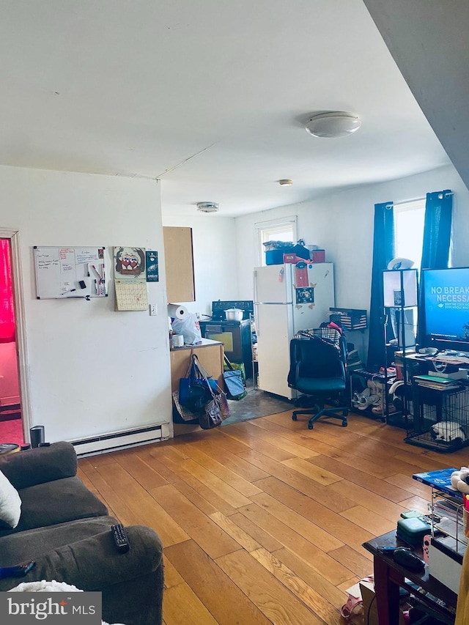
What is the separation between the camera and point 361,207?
5219 millimetres

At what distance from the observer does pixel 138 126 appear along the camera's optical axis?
2824mm

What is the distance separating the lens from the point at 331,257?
18.6 ft

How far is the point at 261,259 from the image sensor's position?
23.0ft

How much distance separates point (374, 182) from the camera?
16.1ft

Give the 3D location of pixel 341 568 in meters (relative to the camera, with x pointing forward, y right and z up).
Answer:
(2.27, 0.53, -1.27)

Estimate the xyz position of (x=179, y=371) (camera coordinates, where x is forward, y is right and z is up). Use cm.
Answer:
(448, -54, -57)

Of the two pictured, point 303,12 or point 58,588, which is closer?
point 58,588

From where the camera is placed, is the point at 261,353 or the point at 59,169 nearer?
the point at 59,169

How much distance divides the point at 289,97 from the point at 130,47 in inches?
36.8

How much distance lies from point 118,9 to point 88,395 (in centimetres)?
306

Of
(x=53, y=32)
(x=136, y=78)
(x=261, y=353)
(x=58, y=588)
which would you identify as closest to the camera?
(x=58, y=588)

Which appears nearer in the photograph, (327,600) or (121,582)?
(121,582)

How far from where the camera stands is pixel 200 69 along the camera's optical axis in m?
2.10

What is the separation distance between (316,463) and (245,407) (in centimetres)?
172

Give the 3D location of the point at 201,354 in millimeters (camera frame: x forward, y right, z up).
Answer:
(4602, -335, -420)

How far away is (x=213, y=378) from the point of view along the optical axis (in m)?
4.66

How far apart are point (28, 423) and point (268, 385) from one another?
2848mm

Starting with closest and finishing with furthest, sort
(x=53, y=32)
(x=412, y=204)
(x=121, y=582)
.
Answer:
1. (x=121, y=582)
2. (x=53, y=32)
3. (x=412, y=204)

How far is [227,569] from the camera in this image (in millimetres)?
2293

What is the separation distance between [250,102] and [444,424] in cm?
298

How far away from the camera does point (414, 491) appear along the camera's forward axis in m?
3.03

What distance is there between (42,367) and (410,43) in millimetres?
3433
